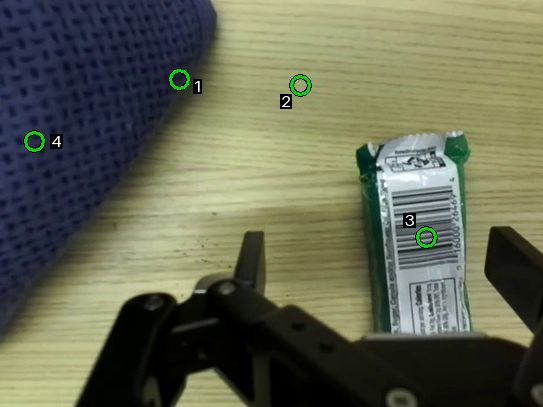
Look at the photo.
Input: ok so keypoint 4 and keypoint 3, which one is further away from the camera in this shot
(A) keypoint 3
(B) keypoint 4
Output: A
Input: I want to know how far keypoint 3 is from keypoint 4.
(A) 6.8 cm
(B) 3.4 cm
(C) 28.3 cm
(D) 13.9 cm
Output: D
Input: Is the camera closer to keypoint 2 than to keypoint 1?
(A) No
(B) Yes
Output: A
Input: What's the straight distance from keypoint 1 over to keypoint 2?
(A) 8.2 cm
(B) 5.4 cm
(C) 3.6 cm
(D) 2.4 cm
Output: B
